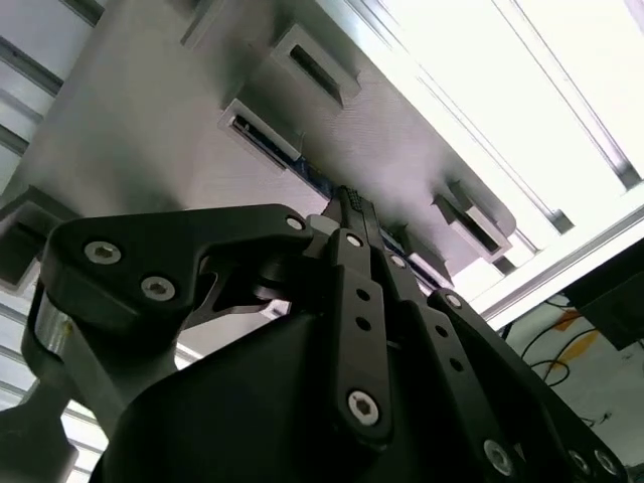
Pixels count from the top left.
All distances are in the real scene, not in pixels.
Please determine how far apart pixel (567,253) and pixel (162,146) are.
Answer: 23.5cm
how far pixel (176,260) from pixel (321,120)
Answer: 12.1cm
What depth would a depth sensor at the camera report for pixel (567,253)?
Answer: 23.7cm
